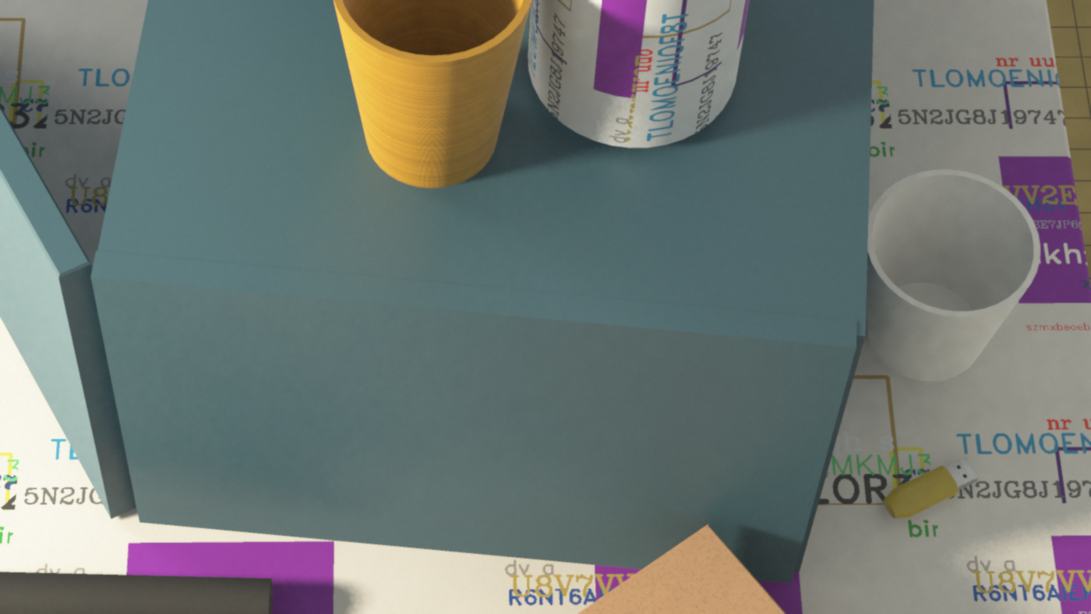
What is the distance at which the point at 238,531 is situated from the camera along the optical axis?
48.51 inches

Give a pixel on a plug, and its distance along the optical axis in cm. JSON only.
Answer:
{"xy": [930, 488], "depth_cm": 124.8}

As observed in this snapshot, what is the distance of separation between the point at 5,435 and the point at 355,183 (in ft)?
0.889

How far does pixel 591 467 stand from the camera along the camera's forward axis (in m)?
1.150

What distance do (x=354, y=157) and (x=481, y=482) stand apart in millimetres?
169

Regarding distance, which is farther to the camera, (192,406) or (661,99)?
(192,406)

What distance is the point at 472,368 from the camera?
1087mm

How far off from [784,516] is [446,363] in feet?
0.600

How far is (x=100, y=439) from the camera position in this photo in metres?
1.167

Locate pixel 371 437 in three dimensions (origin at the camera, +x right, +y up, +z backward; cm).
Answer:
(-7.4, -5.5, -114.4)

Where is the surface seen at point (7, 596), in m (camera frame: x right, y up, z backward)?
(-0.236, -0.127, -1.184)

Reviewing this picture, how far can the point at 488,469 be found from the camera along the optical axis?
1160 millimetres

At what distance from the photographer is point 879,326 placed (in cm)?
126.6

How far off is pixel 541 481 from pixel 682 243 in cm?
15.0

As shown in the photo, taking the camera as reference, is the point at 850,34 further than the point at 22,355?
No

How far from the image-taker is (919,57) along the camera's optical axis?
1388 mm

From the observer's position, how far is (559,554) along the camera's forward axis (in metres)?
1.225

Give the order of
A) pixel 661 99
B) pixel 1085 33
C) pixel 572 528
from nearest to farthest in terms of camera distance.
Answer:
pixel 661 99 < pixel 572 528 < pixel 1085 33
